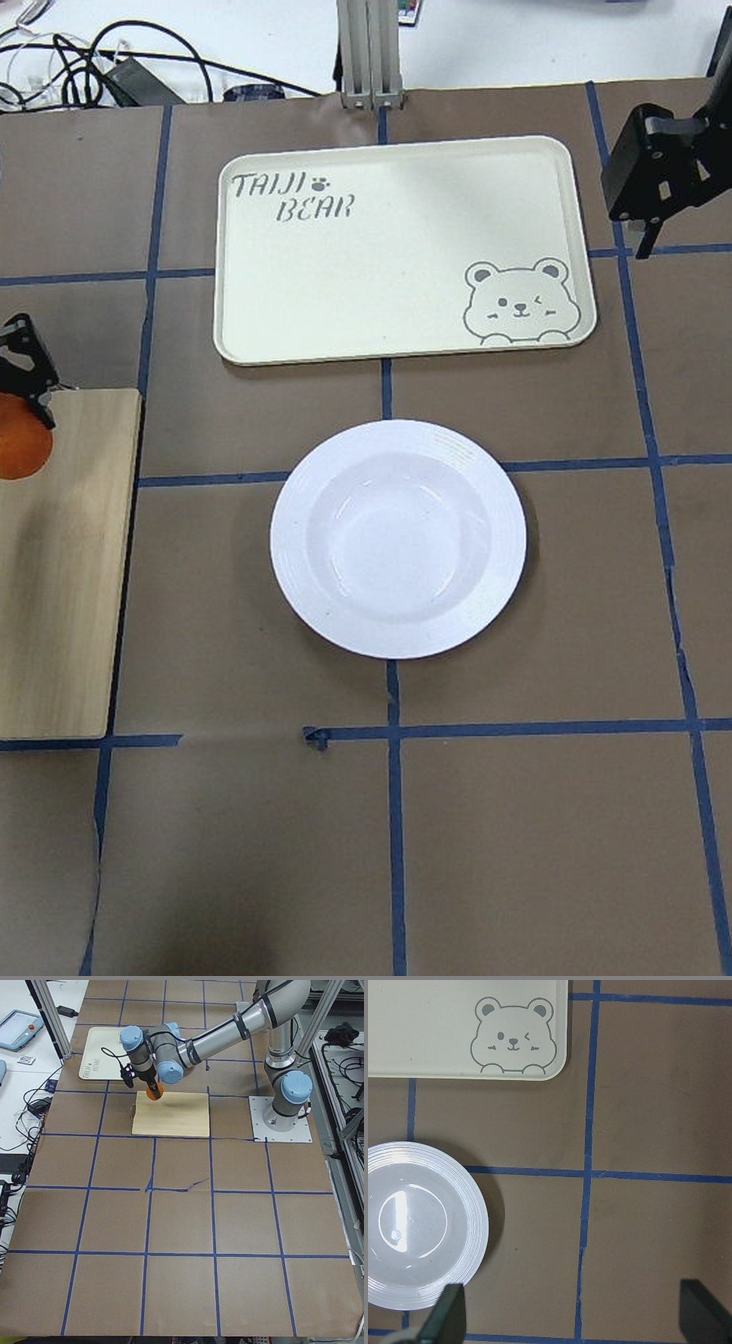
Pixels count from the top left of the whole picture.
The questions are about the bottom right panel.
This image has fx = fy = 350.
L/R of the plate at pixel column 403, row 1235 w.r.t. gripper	Left.
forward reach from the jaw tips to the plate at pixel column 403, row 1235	31.8 centimeters.
